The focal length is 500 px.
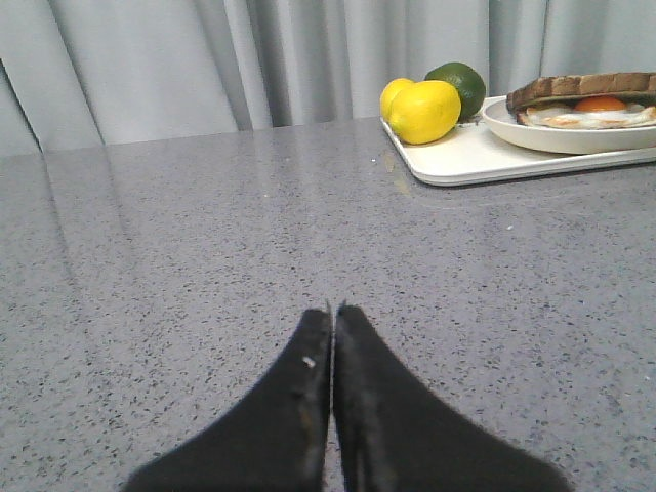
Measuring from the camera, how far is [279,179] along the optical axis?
0.49 meters

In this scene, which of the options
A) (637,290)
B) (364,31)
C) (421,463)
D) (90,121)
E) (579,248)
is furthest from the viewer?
(90,121)

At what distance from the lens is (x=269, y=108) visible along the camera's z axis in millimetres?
714

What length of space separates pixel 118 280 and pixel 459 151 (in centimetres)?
33.5

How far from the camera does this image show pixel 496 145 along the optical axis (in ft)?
1.67

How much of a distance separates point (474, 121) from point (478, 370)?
1.434 feet

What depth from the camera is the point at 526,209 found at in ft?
1.17

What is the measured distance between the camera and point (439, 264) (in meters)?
0.30

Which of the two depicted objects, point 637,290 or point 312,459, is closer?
point 312,459

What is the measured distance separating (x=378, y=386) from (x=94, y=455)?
0.558 ft

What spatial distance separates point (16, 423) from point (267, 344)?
114 millimetres

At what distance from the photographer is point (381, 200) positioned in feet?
1.34

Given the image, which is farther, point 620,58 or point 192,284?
point 620,58

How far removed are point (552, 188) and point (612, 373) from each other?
0.706 feet

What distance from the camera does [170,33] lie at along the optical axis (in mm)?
655

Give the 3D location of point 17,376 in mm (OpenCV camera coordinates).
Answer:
(-156, 77, 255)

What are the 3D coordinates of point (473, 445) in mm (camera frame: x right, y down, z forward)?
(19, 29, 65)

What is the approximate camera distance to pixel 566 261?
0.933 ft

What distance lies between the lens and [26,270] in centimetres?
37.1

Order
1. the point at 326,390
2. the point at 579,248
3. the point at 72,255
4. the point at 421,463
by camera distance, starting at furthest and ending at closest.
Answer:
1. the point at 72,255
2. the point at 579,248
3. the point at 326,390
4. the point at 421,463

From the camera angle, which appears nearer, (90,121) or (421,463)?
(421,463)

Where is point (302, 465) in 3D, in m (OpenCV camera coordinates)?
(-0.003, 0.029, 0.061)

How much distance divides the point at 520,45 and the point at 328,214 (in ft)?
1.45
